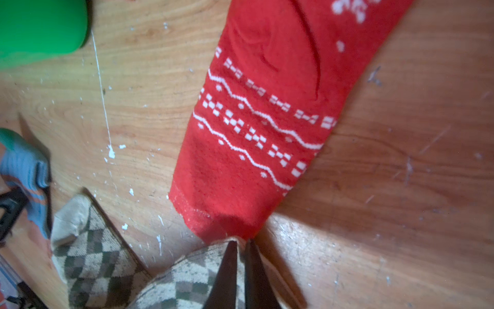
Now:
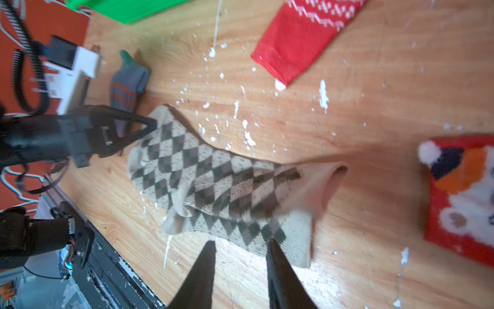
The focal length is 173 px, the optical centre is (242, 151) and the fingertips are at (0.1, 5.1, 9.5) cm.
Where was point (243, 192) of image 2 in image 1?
out of view
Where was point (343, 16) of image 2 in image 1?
[289, 172]
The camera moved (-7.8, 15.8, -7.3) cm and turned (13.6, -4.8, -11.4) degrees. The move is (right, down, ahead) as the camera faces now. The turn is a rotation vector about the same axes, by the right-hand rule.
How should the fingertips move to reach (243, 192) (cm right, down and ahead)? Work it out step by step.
In image 1: out of view, so can't triangulate
Depth by eye ~ 19.7 cm
Right of the camera ~ 0.1 cm
Down from the camera ~ 4.4 cm
Offset = (right, down, depth) - fingertips = (0.1, 4.4, 19.7) - (0.1, 5.1, 9.5) = (0.0, -0.7, 10.2) cm
Between the fingers? no
